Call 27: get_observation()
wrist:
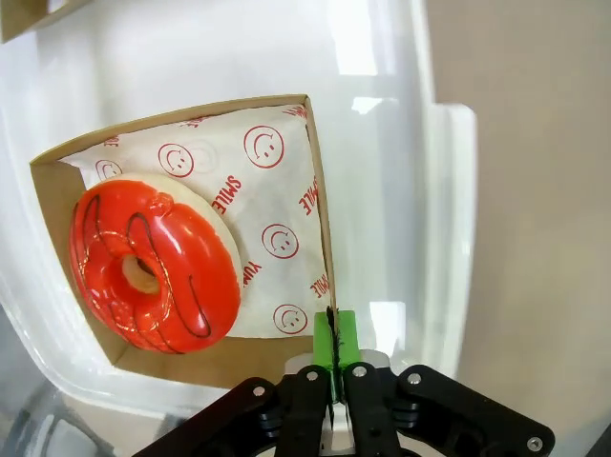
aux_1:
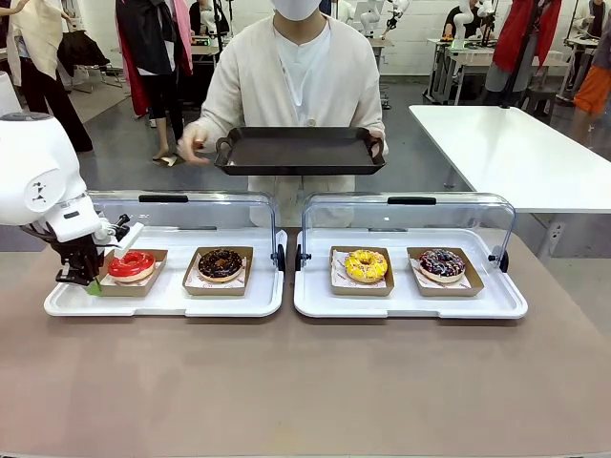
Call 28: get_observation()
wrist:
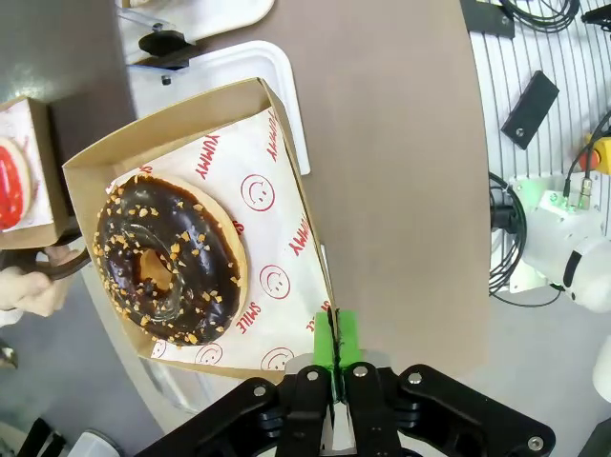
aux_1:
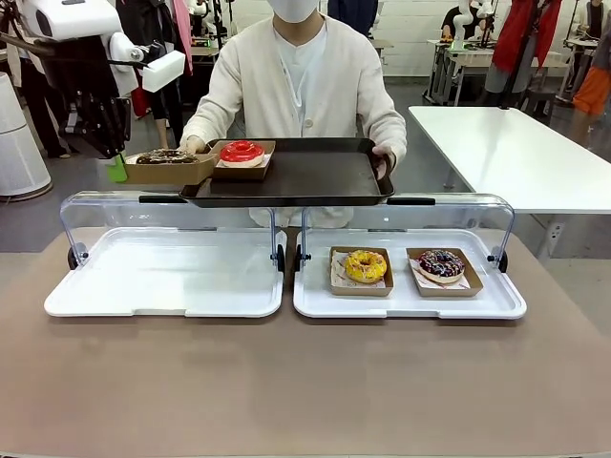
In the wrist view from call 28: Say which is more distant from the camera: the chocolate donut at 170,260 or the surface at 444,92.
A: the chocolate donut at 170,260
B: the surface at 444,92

B

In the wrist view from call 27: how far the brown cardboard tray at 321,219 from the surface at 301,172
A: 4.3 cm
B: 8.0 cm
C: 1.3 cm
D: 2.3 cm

D

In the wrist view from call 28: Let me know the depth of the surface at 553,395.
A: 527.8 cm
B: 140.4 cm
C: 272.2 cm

B

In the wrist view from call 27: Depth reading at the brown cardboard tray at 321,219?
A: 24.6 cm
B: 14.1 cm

B

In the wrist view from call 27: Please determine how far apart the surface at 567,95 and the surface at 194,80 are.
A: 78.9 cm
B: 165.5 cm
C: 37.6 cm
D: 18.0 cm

D

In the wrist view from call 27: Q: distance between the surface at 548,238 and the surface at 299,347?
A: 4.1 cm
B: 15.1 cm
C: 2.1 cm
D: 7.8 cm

B

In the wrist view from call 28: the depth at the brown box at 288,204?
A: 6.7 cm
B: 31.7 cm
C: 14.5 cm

C

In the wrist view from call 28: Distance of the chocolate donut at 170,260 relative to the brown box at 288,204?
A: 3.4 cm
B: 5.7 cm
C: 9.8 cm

B

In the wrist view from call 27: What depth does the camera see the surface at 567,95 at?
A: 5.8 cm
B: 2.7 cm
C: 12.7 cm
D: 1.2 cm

C

